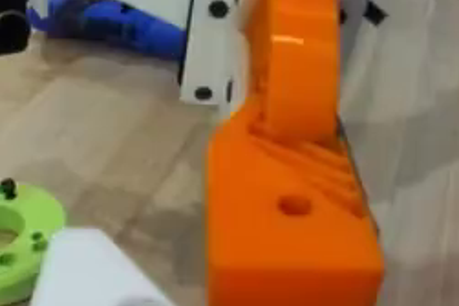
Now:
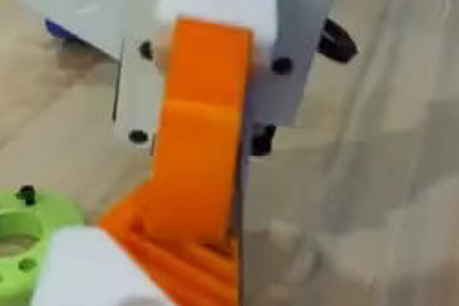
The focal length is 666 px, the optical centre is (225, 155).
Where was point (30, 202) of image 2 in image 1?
[10, 196]
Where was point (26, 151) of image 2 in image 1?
[6, 144]
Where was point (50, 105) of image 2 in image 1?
[31, 98]
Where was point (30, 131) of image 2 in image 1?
[10, 124]
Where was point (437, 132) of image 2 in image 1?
[420, 132]
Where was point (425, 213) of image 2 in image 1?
[407, 212]
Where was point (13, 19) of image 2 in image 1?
out of view
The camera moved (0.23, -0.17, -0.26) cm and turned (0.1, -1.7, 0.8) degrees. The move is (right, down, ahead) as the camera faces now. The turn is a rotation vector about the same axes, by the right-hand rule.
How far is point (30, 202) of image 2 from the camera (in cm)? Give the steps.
In image 1: (10, 196)
Lens distortion: small
Corrected for the turn = (10, 196) rotated by (-0.1, 1.7, -0.8) degrees = (32, 200)
Parallax in x = 32 - 30 = 2 px, too small to triangulate
Depth by eye: about 40.3 cm
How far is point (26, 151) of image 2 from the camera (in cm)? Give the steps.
In image 1: (6, 144)
Lens distortion: small
Corrected for the turn = (6, 144) rotated by (-0.1, 1.7, -0.8) degrees = (28, 148)
Parallax in y = 148 - 151 = -3 px, too small to triangulate
Depth by eye: about 48.0 cm
